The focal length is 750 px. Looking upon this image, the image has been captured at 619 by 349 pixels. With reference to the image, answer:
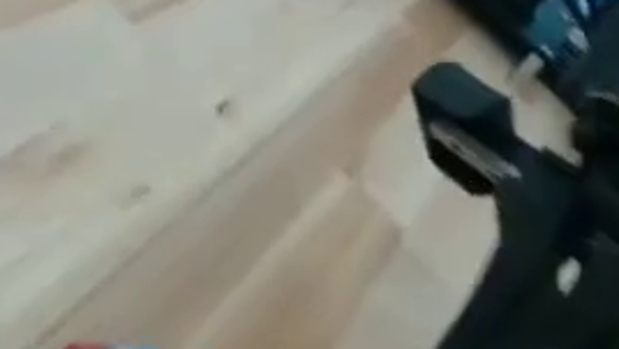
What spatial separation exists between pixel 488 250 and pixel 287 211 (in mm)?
131

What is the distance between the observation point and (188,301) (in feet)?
0.865

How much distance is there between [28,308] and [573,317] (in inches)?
6.58

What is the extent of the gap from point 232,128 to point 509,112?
0.413 ft

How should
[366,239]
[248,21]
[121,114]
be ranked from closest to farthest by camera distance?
[121,114]
[366,239]
[248,21]

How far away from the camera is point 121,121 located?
0.999 ft

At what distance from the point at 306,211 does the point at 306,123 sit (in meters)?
0.060

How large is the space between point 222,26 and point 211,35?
0.041 ft

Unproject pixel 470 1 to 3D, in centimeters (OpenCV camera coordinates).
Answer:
(12.7, -13.5, 59.8)

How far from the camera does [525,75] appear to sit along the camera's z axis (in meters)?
0.584

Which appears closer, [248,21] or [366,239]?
[366,239]

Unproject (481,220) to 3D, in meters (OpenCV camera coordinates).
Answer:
(0.097, 0.026, 0.416)

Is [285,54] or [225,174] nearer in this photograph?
[225,174]

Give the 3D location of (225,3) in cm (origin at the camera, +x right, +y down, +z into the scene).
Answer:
(-4.2, -8.7, 40.3)

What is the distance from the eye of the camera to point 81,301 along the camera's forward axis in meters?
0.240

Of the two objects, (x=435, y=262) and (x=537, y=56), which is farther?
(x=537, y=56)

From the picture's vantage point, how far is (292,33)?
422mm

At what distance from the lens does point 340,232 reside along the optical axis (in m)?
0.336

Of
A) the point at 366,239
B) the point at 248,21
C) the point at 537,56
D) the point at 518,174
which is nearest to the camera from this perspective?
the point at 518,174

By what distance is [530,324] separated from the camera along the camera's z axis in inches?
9.11

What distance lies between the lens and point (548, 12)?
60.4 centimetres

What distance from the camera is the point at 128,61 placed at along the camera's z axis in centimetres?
32.9
